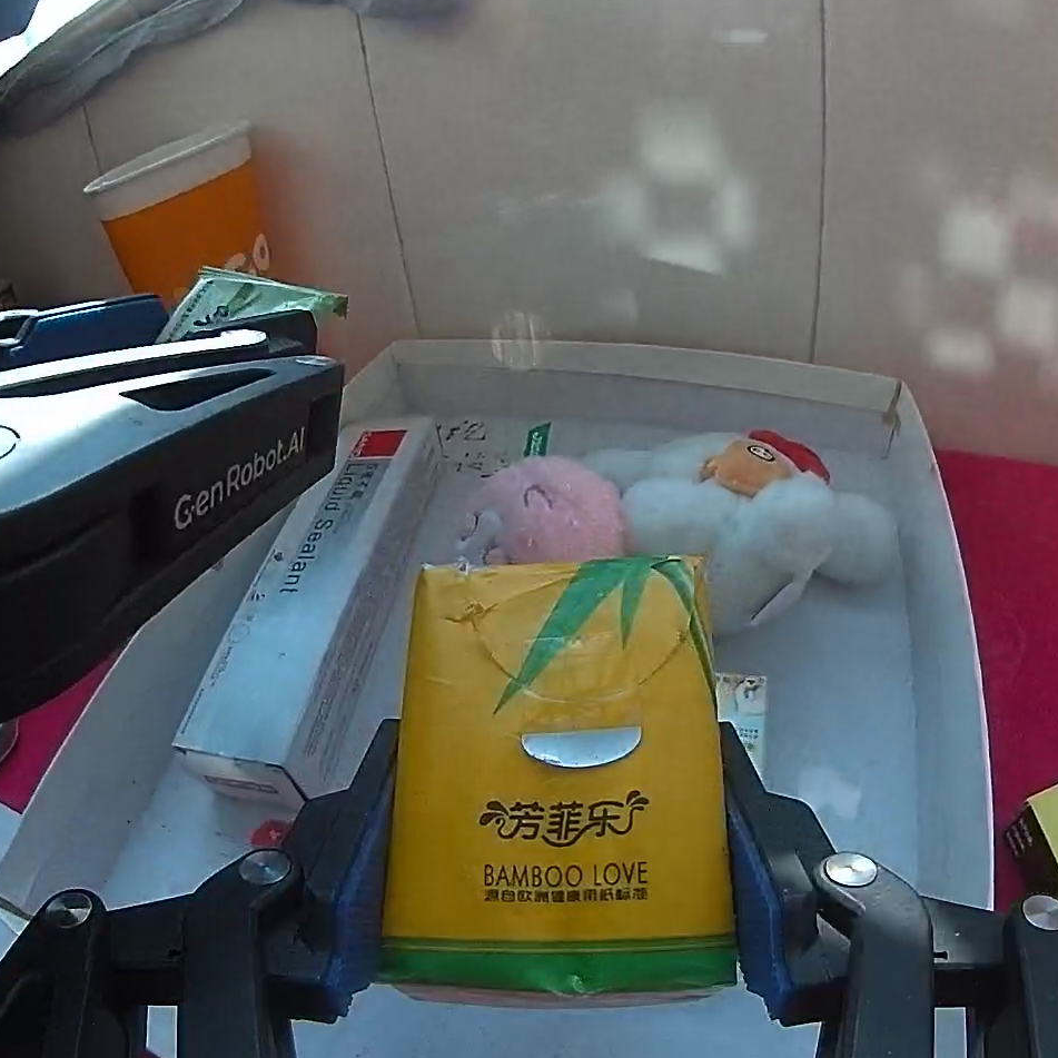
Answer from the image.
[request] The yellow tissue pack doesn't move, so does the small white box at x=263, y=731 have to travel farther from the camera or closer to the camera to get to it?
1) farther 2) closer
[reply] 2
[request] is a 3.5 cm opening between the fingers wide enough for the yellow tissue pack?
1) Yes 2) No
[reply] 2
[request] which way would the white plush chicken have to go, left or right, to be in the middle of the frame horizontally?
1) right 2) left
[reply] 2
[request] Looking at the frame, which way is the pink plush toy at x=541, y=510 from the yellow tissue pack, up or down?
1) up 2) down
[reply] 1
